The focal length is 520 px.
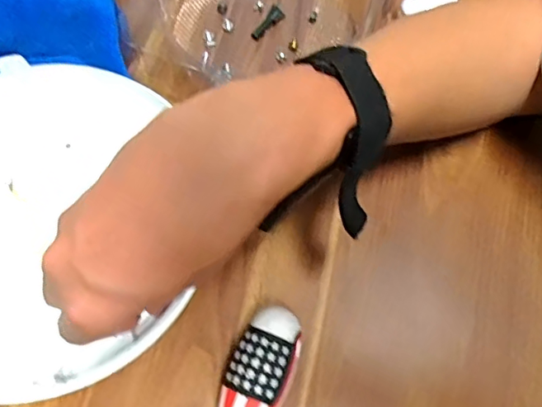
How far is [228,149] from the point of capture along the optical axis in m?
0.209

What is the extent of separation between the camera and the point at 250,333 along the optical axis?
295 millimetres

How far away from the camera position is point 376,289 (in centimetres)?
33.7

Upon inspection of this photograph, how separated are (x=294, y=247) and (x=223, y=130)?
0.490ft

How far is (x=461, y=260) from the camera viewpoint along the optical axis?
1.125 feet

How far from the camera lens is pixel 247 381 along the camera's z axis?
28.1cm

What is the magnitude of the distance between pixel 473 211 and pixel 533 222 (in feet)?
0.133

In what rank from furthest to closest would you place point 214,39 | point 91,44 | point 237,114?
point 214,39, point 91,44, point 237,114

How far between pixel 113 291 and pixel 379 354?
0.175 m

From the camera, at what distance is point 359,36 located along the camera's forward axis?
0.409 metres

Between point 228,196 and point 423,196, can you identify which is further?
point 423,196

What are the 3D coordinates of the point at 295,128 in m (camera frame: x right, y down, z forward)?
(0.010, -0.031, 0.217)

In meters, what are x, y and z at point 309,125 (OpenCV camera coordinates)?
(0.017, -0.033, 0.222)

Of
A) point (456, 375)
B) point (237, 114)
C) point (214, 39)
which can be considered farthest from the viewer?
point (214, 39)

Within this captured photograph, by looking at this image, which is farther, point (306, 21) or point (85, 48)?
point (306, 21)

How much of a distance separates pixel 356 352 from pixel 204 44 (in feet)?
0.833

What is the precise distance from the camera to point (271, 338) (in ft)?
0.950

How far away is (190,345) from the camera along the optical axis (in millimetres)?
323

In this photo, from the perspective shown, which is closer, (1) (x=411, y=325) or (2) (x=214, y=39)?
(1) (x=411, y=325)

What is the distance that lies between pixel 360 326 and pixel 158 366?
126 millimetres

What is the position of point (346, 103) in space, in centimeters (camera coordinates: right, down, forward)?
(3.4, -4.5, 23.4)

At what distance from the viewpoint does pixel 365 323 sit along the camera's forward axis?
1.078 feet

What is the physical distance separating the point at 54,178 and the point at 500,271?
30.4 centimetres
